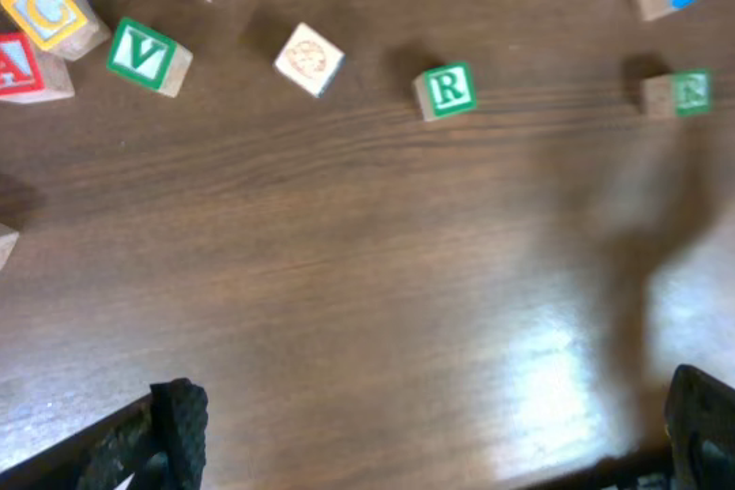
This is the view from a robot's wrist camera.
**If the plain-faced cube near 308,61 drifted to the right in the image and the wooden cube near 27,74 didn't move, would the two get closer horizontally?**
no

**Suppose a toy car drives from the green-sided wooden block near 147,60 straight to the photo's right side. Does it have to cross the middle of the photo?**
yes

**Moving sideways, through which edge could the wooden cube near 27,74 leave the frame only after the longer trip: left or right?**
right

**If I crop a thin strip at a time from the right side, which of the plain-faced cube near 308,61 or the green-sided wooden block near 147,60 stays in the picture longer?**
the green-sided wooden block

